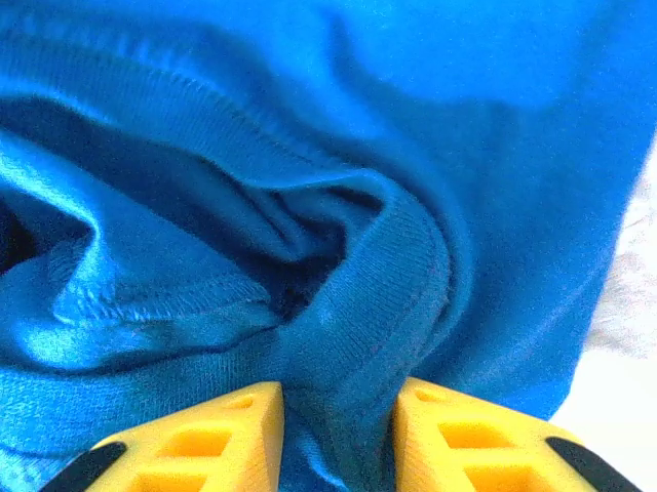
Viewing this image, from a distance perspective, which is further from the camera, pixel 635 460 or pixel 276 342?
pixel 635 460

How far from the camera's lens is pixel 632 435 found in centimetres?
11.2

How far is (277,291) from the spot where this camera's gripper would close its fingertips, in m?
0.028

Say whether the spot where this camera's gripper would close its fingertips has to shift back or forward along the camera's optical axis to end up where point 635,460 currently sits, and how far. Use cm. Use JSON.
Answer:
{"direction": "forward", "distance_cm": 1.9}

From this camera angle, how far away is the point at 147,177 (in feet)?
0.294

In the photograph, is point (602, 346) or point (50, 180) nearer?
point (50, 180)

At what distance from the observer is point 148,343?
78 millimetres

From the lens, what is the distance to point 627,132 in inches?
3.84

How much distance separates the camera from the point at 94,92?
81mm

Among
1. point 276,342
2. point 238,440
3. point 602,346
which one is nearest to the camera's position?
point 238,440

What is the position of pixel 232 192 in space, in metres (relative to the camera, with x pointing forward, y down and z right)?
(0.092, -0.012, -0.022)

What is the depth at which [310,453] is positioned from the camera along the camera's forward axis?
0.085 metres

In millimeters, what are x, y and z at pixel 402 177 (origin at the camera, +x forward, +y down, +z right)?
(94, -16, 17)

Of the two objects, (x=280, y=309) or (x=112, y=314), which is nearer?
(x=112, y=314)

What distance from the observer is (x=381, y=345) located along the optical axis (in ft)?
0.257

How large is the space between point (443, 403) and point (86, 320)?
0.225ft

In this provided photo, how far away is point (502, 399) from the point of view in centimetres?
10.8

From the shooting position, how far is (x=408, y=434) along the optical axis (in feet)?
0.231

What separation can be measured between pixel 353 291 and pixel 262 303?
0.069 ft

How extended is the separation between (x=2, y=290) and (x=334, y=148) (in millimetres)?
75

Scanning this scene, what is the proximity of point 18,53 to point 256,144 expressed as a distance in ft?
0.158

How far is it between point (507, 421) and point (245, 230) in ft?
0.213

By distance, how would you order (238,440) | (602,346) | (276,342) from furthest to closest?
(602,346)
(276,342)
(238,440)

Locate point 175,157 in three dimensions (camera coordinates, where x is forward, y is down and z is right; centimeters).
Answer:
(8.9, -2.0, -3.5)

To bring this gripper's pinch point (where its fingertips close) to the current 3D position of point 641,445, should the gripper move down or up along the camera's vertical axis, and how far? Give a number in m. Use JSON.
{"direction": "down", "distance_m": 0.021}

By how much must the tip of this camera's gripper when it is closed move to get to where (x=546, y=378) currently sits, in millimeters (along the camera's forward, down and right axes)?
(18, 2, 60)
